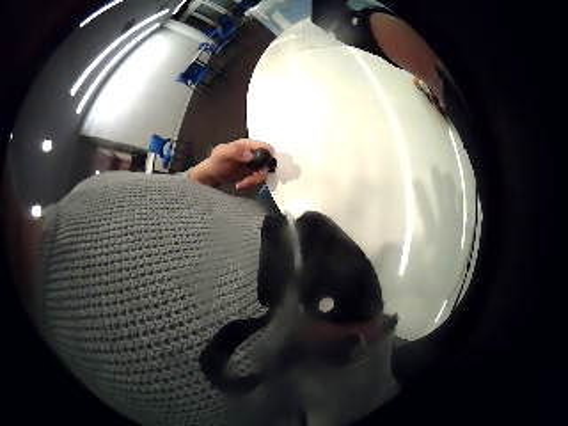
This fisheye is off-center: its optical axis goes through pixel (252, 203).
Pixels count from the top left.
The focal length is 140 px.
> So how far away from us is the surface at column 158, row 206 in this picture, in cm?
13.6 centimetres
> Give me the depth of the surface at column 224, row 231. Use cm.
16.4 centimetres
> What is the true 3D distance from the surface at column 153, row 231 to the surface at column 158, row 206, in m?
0.036 metres
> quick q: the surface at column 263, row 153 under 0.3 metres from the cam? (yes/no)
Yes
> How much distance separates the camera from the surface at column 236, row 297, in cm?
11.1 centimetres
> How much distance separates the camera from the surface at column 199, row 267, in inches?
4.5 inches
